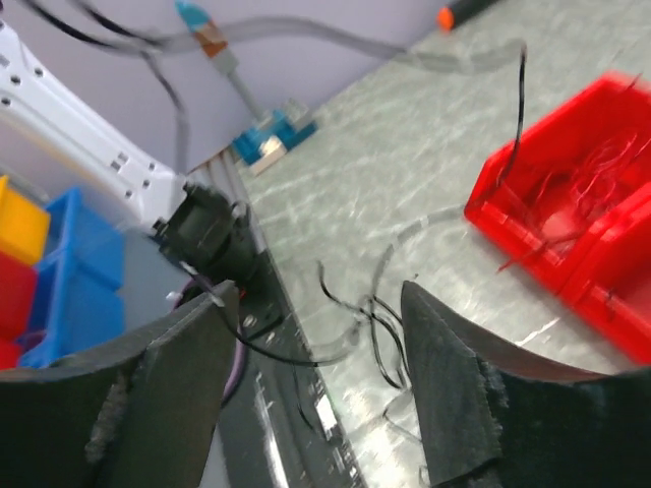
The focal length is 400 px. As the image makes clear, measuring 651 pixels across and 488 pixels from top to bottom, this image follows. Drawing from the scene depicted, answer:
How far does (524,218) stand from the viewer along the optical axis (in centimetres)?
40.2

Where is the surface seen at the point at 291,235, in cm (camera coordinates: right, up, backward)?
(-5.6, 0.9, -53.1)

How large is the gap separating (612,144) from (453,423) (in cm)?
35.2

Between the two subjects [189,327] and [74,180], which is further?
[74,180]

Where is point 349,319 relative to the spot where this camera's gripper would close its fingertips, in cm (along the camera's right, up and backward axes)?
(2.2, -6.3, -27.3)

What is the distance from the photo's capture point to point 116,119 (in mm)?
618

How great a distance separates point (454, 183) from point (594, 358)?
234mm

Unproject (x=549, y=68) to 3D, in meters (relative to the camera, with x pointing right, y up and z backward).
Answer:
(0.281, 0.226, -0.514)

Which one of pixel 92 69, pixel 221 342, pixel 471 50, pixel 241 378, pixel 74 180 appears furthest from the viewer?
pixel 74 180

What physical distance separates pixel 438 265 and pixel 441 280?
0.02 meters

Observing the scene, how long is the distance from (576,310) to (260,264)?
34.9 centimetres

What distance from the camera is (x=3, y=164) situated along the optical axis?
0.59 m

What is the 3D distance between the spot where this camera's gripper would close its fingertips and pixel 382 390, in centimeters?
25.1

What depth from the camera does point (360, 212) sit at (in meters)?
0.50

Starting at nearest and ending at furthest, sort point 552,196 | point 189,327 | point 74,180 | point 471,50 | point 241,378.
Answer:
point 189,327 < point 552,196 < point 241,378 < point 471,50 < point 74,180

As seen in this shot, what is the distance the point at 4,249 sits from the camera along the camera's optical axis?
0.49 metres

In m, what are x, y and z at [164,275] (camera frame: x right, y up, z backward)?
(-0.249, -0.048, -0.585)

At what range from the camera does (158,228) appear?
395 millimetres

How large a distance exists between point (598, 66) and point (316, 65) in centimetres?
41.1

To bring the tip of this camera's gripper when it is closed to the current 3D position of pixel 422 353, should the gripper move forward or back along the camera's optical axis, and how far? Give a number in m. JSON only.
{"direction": "back", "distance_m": 0.034}

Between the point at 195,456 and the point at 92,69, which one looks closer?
the point at 195,456

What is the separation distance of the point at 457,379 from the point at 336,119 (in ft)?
1.99

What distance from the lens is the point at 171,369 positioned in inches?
3.53

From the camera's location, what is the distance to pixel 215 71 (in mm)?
626

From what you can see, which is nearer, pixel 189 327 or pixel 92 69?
pixel 189 327

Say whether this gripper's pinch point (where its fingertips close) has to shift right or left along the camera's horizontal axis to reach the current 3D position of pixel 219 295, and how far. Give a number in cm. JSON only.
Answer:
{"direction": "left", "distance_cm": 3.1}

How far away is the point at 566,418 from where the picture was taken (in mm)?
47
